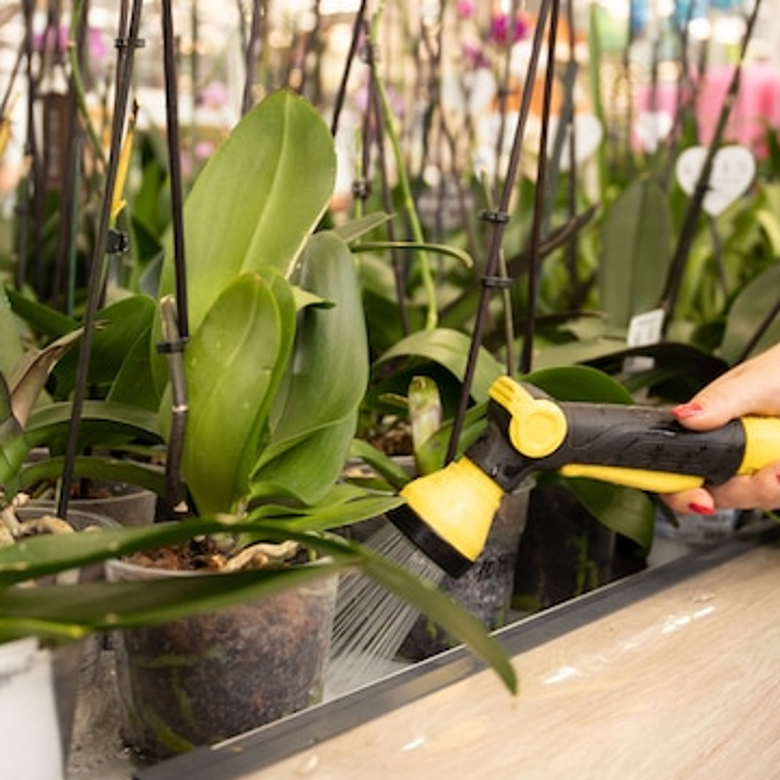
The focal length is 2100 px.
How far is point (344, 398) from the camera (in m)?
1.03
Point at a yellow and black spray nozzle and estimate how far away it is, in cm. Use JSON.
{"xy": [582, 454], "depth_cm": 103.7}
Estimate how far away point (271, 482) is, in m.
0.99
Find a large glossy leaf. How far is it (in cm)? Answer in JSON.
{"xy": [320, 379], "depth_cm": 104.1}
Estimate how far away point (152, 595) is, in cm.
83.5
